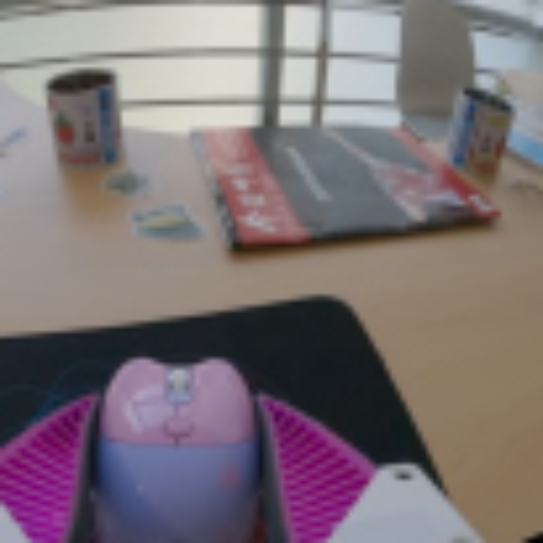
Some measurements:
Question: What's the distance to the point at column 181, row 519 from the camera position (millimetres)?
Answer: Approximately 117 millimetres

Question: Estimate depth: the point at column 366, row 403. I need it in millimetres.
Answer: Approximately 261 millimetres

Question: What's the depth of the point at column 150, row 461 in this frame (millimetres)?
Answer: Approximately 121 millimetres

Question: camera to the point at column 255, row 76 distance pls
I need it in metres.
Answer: Approximately 1.752 metres

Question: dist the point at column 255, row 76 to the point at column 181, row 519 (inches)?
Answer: Approximately 72.6 inches

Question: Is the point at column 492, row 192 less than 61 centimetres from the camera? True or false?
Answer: True

